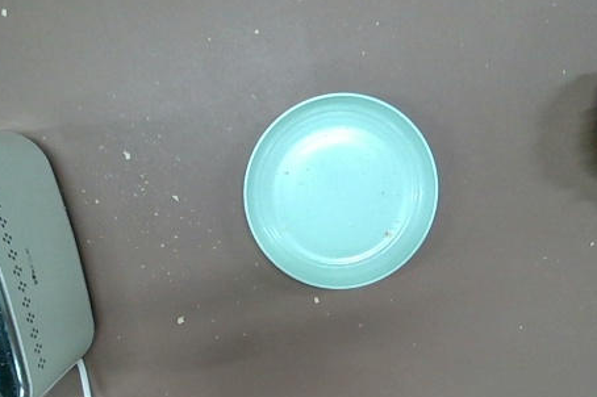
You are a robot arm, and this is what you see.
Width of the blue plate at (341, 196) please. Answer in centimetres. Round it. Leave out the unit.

20

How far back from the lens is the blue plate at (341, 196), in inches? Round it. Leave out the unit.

21

